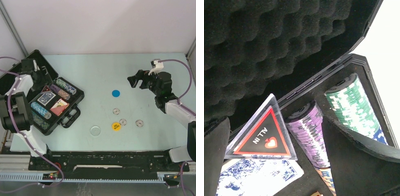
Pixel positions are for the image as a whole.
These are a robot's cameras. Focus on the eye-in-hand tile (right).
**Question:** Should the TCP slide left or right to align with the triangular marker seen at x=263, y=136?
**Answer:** left

